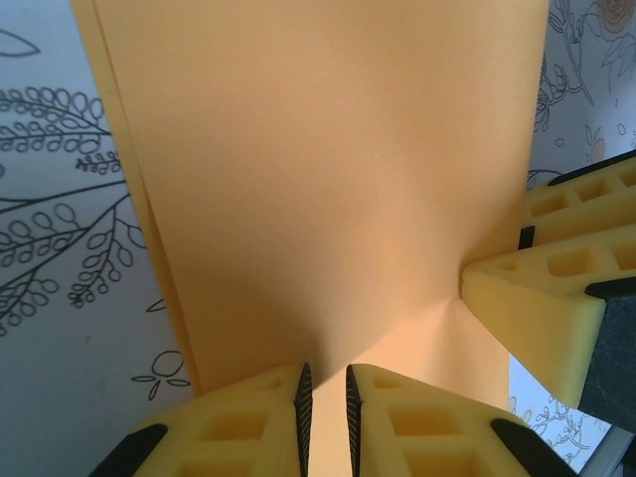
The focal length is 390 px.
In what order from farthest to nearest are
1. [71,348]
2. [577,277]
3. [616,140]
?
[616,140], [577,277], [71,348]

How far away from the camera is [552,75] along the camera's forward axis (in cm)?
13.5

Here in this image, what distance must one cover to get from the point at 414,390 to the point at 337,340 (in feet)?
0.091

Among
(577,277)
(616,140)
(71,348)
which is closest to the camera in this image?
(71,348)

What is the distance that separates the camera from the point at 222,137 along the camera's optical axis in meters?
0.073

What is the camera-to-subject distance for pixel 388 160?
9.5 centimetres

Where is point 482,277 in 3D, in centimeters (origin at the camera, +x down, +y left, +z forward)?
(1.1, -4.5, 10.8)

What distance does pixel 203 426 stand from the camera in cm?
6.5

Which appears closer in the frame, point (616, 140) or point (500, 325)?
point (500, 325)

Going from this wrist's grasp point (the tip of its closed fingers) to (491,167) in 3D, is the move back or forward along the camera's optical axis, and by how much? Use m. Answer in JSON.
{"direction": "forward", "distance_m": 0.026}

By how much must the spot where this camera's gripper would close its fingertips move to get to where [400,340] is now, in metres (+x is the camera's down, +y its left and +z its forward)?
(-0.005, -0.021, 0.017)

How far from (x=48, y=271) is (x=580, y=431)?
0.270 meters

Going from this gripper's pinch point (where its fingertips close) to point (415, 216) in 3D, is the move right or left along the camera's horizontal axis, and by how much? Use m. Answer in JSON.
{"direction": "right", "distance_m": 0.024}

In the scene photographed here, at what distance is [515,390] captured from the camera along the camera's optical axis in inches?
6.39

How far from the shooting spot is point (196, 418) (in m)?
0.066

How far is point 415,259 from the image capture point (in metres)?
0.108

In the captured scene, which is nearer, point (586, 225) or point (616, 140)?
point (586, 225)

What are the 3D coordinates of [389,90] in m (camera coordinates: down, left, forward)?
(-0.035, -0.016, 0.091)

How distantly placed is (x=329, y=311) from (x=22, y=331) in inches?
2.36

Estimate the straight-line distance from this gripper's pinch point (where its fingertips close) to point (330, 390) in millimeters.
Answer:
8

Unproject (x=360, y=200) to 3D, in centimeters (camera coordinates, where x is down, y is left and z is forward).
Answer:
(-0.9, -0.9, 9.3)

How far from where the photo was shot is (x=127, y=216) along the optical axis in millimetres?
67

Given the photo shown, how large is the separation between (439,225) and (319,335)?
46mm

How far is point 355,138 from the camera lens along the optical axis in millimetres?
89

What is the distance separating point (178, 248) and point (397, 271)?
0.189ft

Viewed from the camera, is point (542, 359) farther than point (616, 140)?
No

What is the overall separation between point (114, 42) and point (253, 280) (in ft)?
0.161
